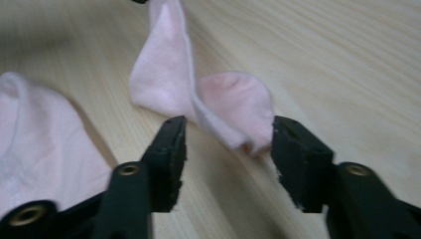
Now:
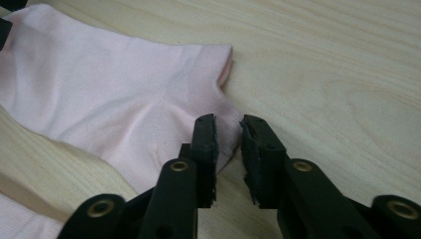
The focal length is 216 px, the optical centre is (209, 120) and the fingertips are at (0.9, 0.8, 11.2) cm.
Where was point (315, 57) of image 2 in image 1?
[409, 126]
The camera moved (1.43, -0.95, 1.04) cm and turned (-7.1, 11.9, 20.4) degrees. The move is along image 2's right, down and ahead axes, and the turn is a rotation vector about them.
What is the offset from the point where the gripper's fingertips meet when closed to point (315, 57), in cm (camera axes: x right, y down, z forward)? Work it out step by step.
In image 1: (409, 126)
Lens distortion: small
Corrected for the turn = (409, 126) rotated by (7.1, -11.9, -20.4) degrees = (329, 46)
Shift in x = 329 - 315 = 14 px
Pixels from centre = 329 - 209 = 120 px
Depth = (focal length * move right - pixels from centre * move ahead) / shift = (216 * 1.43 - 120 * 1.04) / 14 = (308.88 - 124.8) / 14 = 184.08 / 14 = 13.1 cm
Right of the camera = (x - centre x) * depth / focal length = (315 - 209) * 13.1 / 216 = 6.4 cm
Down from the camera = (y - centre y) * depth / focal length = (57 - 120) * 13.1 / 216 = -3.8 cm
Offset = (right, down, depth) - fingertips = (6.4, -3.8, 13.1) - (0.9, 0.8, 11.2) = (5.5, -4.6, 1.9) cm
Is that point where the fingertips would close? no
